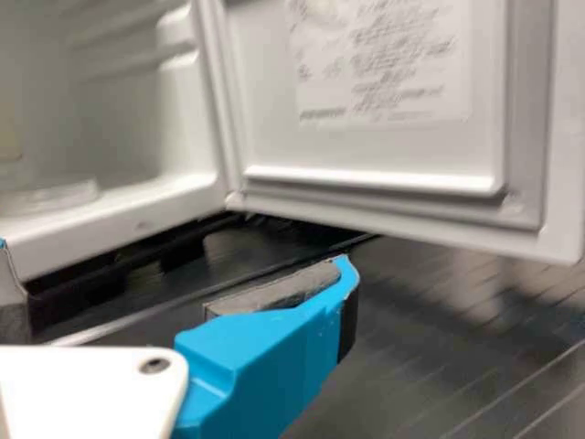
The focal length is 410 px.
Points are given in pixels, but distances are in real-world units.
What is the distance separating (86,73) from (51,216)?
0.980ft

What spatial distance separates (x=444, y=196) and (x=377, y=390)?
5.36 inches

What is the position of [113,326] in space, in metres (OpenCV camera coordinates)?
(-0.134, 0.084, 0.317)

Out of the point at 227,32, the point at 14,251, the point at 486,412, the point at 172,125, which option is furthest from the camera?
the point at 172,125

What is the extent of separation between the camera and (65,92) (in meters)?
0.591

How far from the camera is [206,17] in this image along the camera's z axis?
1.343 ft

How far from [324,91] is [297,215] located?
12.3cm

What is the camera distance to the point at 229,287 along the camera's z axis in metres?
0.360

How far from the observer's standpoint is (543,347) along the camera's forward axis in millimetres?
229

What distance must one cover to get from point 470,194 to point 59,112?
566mm

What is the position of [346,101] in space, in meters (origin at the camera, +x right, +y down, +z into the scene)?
(0.045, -0.089, 0.320)

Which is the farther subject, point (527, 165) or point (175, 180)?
point (175, 180)

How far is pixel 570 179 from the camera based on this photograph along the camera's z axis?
0.222 meters

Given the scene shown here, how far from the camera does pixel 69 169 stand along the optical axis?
1.993 ft

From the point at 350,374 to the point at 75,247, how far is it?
253 millimetres

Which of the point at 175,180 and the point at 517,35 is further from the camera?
the point at 175,180

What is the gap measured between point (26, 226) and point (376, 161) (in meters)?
0.288

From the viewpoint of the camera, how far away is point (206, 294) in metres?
0.353

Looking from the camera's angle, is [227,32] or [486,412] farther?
[227,32]

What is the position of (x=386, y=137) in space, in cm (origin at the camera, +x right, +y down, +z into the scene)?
(7.1, -5.8, 30.3)

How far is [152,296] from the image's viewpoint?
1.176 ft

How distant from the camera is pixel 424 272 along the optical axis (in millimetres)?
341

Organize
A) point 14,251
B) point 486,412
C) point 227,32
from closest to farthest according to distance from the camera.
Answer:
point 486,412 < point 14,251 < point 227,32
